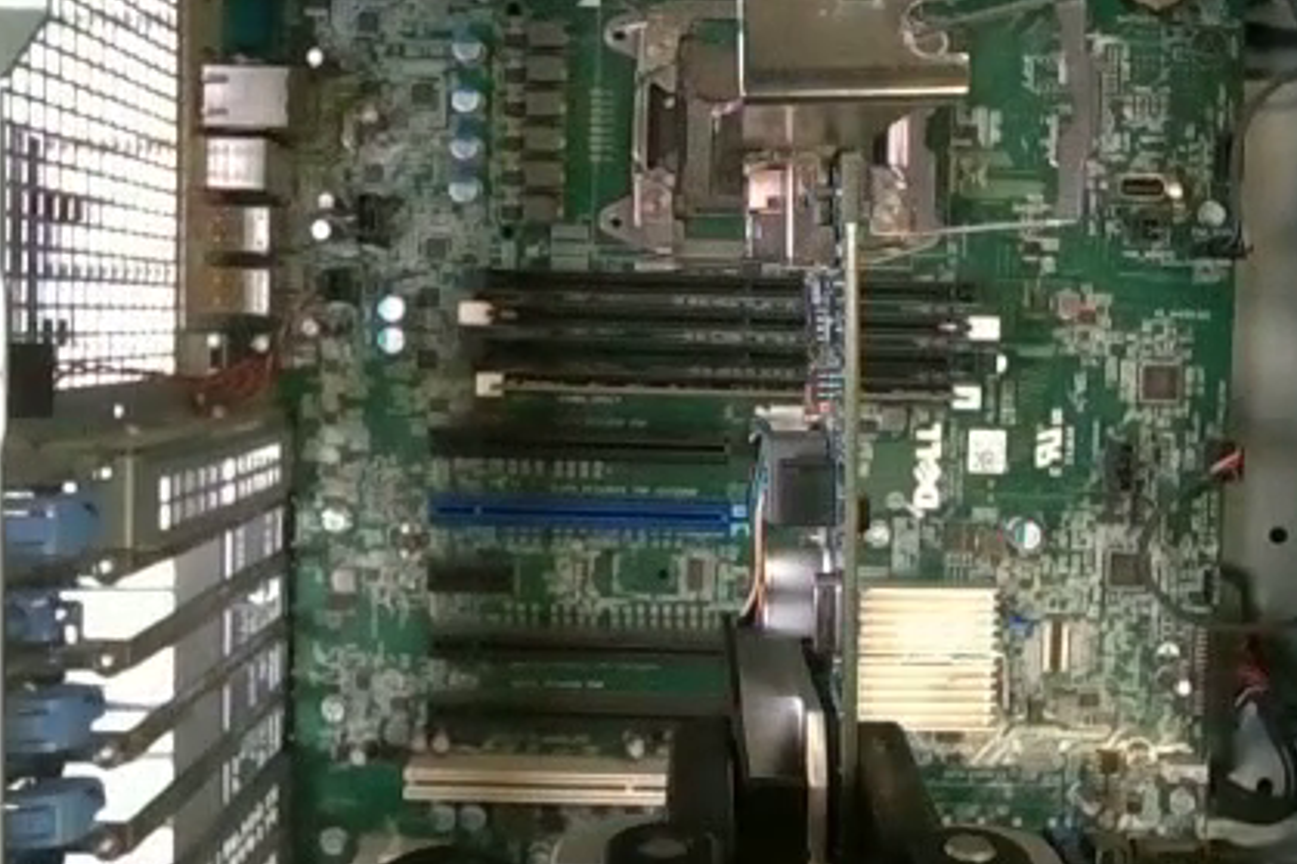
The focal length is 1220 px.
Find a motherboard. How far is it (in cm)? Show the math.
Pixel: (580, 230)
Edge pixels: (279, 350), (1229, 324)
Size in the image = √((1229 − 279)² + (350 − 324)²) = 950 px
Physical size ≈ 28.7 cm
Distance = focal length × physical size ÷ size in the image = 1220 × 28.7 ÷ 950 = 36.9 cm
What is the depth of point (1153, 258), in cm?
36.7
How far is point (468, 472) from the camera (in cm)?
36.8
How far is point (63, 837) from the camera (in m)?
0.250
